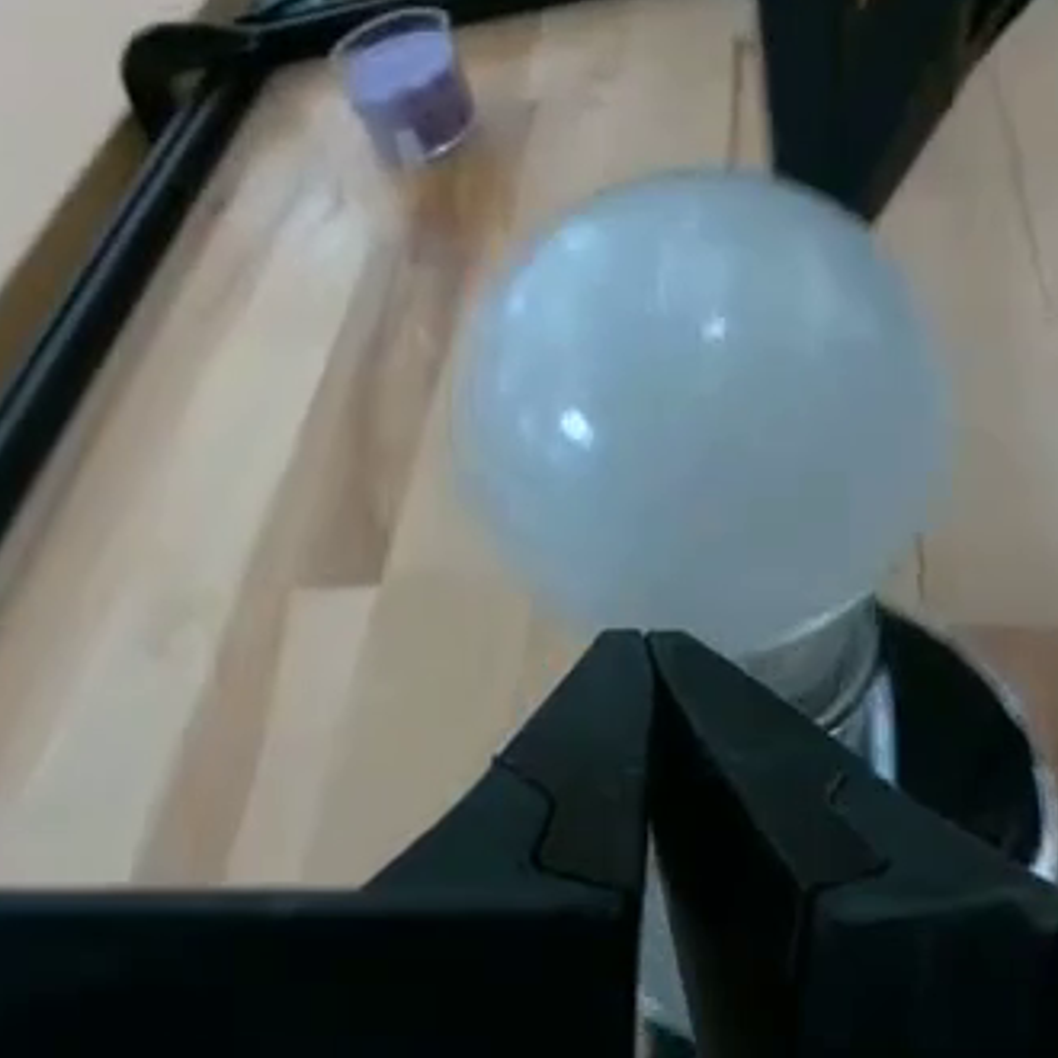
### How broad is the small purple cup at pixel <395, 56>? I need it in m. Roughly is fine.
0.05 metres or so.

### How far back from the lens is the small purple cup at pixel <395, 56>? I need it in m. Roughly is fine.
I'd estimate 0.42 metres.

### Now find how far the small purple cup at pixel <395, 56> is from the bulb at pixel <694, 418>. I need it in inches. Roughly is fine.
14 inches or so.

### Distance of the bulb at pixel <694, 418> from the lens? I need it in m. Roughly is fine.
It's 0.11 metres away.

